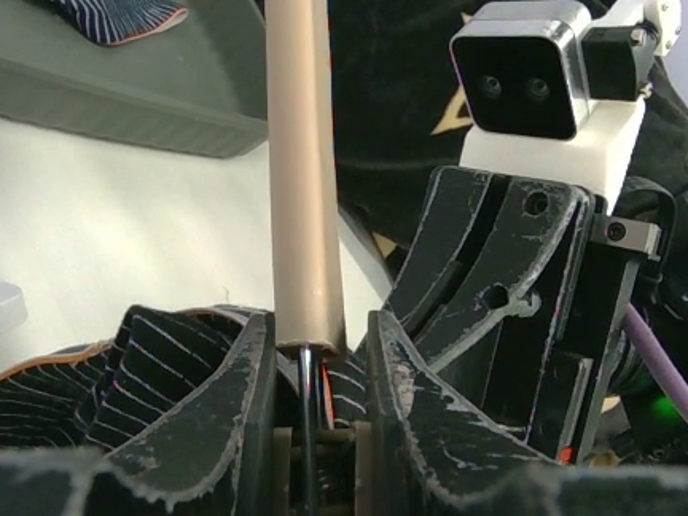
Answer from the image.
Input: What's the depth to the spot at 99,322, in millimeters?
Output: 381 millimeters
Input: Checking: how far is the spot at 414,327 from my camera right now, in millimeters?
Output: 206 millimeters
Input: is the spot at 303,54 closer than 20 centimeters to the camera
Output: Yep
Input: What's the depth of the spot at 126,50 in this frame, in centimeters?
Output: 53.5 centimeters
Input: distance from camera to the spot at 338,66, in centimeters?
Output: 60.4 centimeters
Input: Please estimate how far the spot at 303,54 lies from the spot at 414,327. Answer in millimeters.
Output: 91 millimeters
